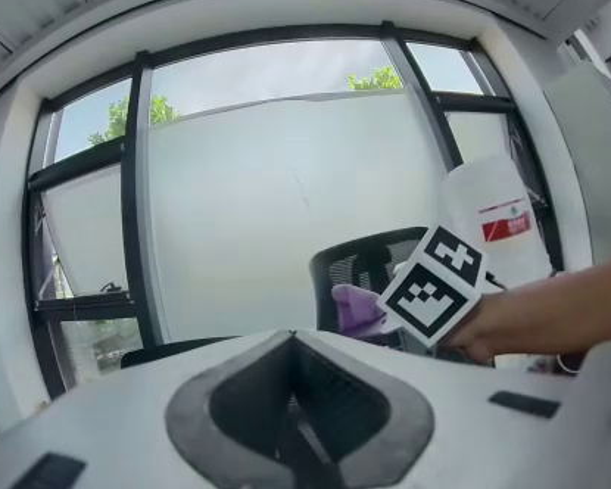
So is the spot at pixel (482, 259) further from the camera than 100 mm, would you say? Yes
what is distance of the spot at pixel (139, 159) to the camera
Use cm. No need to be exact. Around 91 cm.
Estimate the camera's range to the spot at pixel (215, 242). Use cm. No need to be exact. About 104 cm from the camera.
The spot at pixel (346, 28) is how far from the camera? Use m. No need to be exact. Close to 1.12 m.
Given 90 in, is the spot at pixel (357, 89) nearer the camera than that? Yes
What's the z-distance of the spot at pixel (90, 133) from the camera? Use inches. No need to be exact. 39 in or so.
